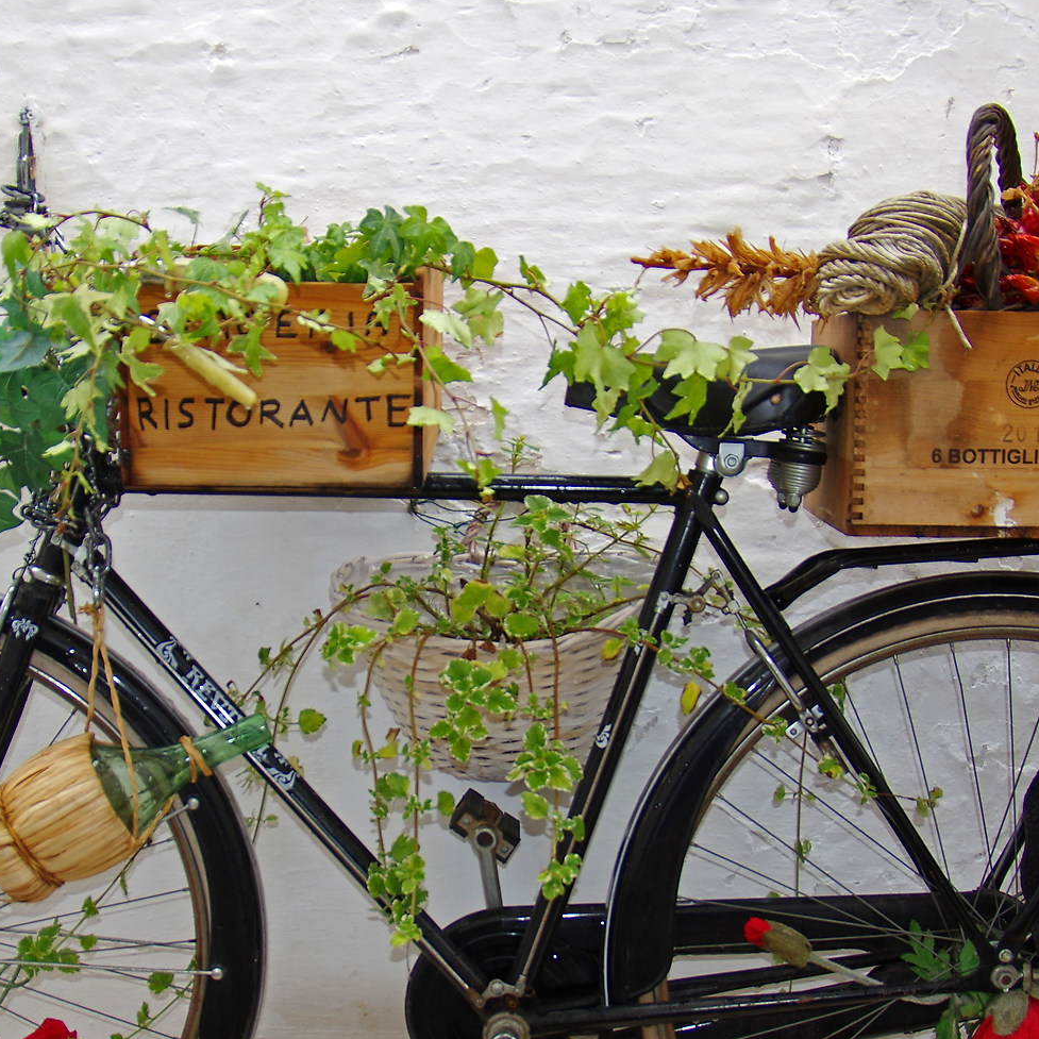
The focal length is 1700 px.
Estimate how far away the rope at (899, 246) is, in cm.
162.0
